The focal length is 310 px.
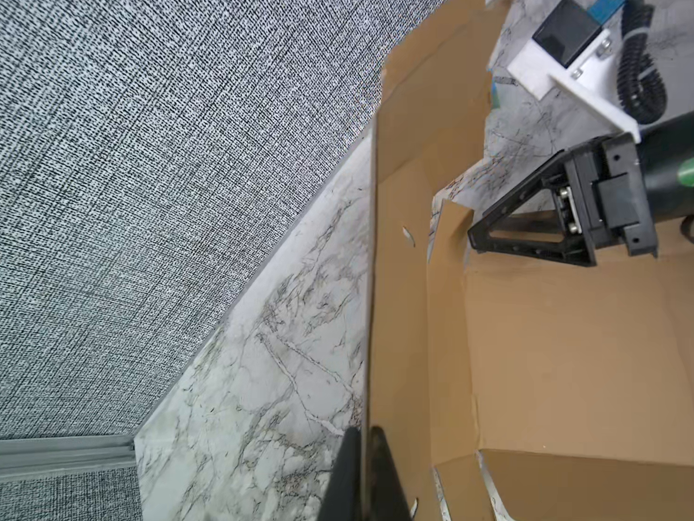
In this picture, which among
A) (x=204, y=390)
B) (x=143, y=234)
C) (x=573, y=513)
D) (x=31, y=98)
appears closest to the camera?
(x=573, y=513)

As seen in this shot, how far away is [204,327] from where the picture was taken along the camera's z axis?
1.970 feet

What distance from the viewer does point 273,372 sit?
18.04 inches

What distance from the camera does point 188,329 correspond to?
58.7 cm

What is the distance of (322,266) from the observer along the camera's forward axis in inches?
18.62

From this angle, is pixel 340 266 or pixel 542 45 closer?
pixel 542 45

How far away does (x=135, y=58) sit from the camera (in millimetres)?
368

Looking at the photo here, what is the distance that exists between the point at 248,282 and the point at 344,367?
0.263 m

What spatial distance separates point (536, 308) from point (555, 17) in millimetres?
198

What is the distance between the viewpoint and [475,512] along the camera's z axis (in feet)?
0.748

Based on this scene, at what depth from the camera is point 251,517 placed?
0.396 meters

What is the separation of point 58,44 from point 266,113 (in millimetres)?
219

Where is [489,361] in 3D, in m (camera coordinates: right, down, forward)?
(0.128, 0.084, 0.272)

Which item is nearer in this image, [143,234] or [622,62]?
[622,62]

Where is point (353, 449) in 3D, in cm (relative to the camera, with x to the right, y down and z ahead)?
(0.2, 4.6, 8.1)

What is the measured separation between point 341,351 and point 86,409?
1.626ft

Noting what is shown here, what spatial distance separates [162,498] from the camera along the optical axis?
501mm

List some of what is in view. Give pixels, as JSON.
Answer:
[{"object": "long slotted panel", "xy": [399, 294]}]
